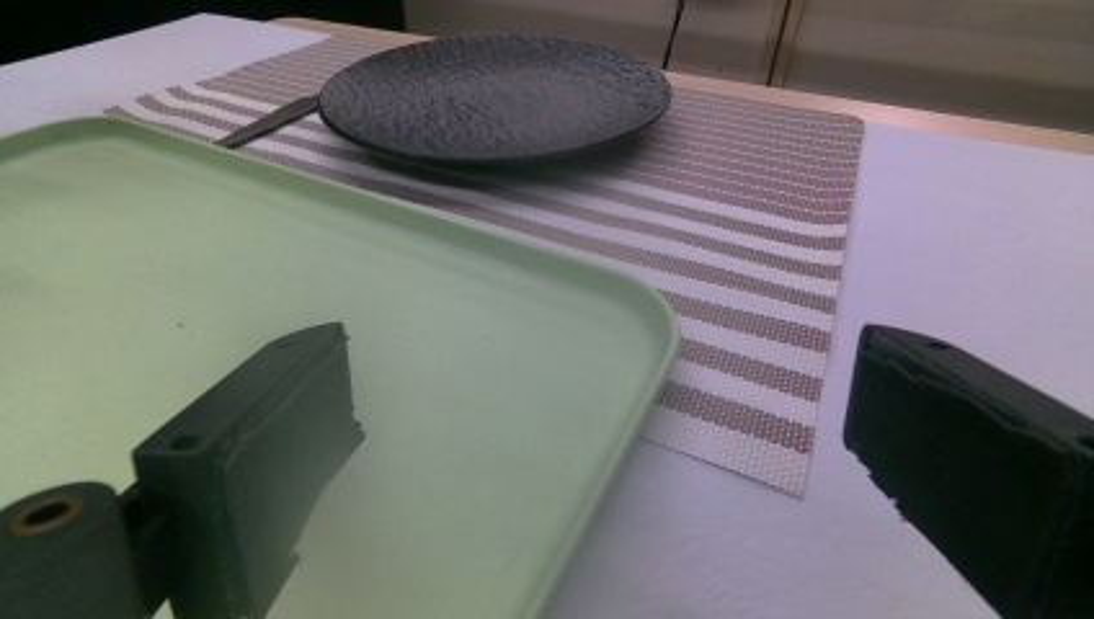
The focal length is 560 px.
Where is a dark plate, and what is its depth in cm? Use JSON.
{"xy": [491, 96], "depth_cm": 35.7}
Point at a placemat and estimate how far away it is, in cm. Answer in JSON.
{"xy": [705, 207], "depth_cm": 26.6}
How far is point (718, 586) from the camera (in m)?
0.135
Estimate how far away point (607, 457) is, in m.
0.159
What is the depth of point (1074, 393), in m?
0.178
